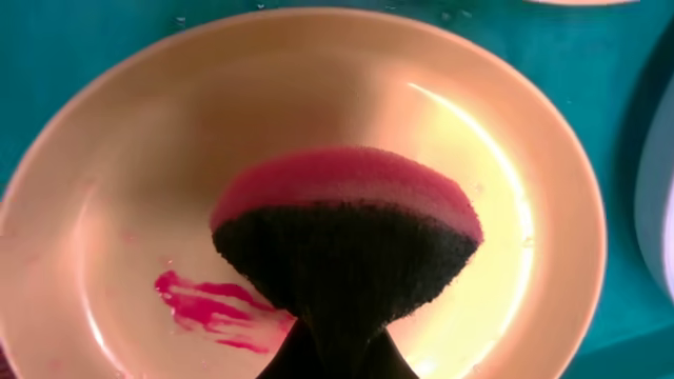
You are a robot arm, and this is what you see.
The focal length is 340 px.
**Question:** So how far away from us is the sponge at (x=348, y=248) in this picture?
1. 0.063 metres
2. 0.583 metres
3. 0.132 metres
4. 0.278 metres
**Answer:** 1. 0.063 metres

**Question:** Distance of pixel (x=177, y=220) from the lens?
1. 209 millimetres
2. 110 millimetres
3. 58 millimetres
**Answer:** 2. 110 millimetres

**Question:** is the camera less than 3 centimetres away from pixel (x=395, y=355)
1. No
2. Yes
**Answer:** 1. No

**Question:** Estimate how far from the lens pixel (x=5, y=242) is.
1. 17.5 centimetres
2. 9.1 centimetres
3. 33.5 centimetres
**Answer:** 2. 9.1 centimetres

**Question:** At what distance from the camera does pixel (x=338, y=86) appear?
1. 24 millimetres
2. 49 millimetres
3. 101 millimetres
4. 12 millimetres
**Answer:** 3. 101 millimetres

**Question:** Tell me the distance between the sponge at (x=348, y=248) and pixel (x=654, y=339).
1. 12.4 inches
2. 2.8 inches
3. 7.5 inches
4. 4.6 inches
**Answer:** 3. 7.5 inches

